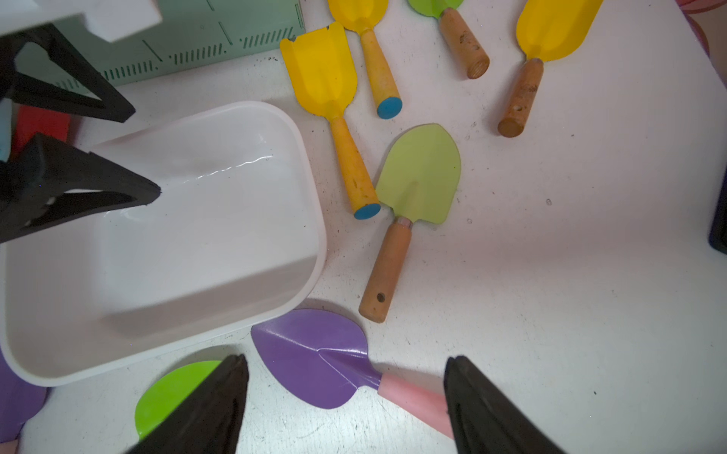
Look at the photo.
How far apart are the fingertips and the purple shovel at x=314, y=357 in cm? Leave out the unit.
14.9
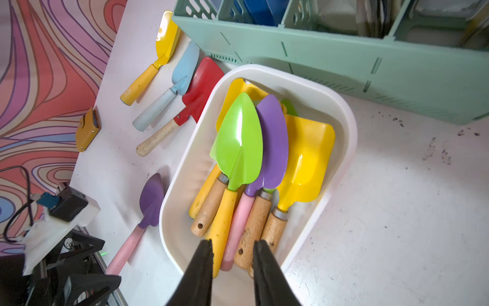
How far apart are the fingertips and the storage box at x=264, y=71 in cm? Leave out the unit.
16.2
